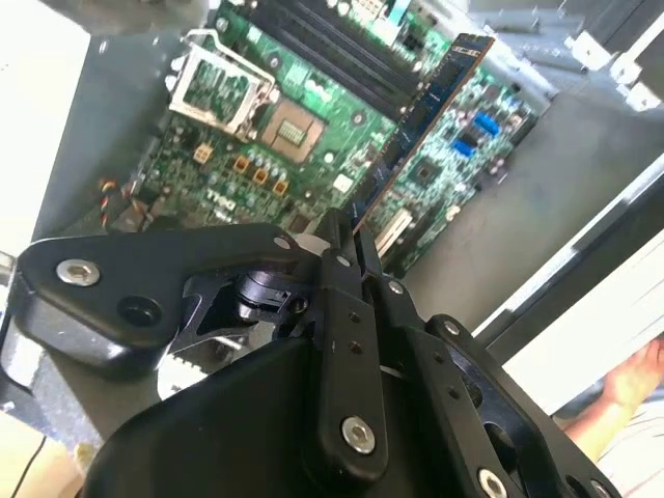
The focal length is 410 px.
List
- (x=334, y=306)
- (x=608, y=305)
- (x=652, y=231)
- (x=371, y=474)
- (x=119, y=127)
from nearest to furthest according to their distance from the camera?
(x=371, y=474)
(x=334, y=306)
(x=652, y=231)
(x=119, y=127)
(x=608, y=305)

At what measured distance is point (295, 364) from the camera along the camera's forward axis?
8.1 centimetres

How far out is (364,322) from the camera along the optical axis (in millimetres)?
91

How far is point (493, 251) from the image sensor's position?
0.30 m

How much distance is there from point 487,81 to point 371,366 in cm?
29.7

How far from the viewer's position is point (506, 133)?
323 millimetres

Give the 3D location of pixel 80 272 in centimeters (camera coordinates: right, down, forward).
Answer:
(-4.4, 0.4, 7.1)

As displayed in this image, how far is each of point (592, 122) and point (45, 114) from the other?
316 mm

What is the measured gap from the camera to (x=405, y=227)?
354 mm

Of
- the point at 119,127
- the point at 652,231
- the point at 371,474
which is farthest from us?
the point at 119,127

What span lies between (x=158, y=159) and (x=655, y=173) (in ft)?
1.09

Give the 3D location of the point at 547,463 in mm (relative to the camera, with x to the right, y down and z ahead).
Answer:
(42, 42, 79)

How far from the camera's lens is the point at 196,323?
0.09 m

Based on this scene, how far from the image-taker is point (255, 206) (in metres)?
0.36

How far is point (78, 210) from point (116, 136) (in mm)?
53

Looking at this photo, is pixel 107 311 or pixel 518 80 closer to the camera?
pixel 107 311

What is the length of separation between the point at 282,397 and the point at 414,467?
0.03 meters

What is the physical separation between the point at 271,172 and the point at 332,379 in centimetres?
28.5

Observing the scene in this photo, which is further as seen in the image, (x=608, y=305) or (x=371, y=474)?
(x=608, y=305)

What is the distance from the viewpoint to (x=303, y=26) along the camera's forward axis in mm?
286

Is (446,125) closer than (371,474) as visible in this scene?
No

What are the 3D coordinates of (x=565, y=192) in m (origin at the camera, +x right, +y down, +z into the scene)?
(0.151, -0.036, 0.261)

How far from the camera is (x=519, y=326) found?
0.741 ft
